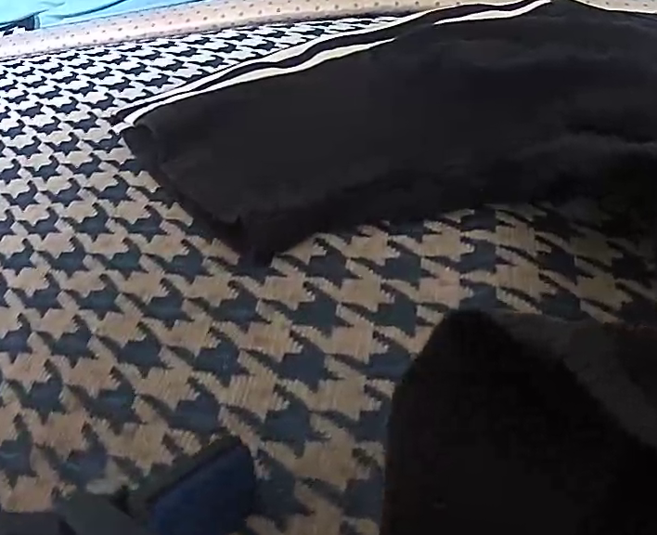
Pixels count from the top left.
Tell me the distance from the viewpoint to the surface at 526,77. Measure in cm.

24.6 centimetres

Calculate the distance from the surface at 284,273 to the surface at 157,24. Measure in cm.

30.4 centimetres

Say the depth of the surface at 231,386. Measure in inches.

7.3 inches

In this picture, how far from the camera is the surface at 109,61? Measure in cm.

41.4 centimetres

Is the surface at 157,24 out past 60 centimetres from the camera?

no

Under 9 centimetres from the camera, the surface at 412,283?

no

